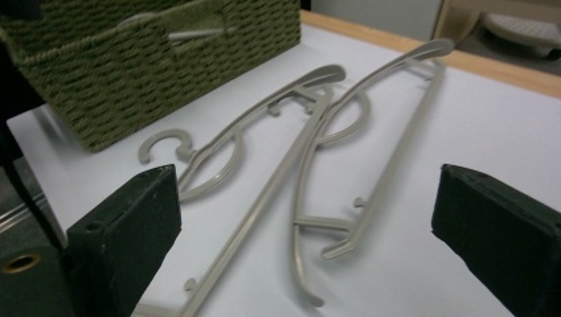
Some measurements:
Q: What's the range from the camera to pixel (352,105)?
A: 371 millimetres.
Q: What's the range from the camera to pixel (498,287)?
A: 75 millimetres.
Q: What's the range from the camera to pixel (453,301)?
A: 205 millimetres.
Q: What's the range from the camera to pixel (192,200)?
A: 290 millimetres.
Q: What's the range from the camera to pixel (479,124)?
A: 327 millimetres.
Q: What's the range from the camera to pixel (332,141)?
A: 319 millimetres.
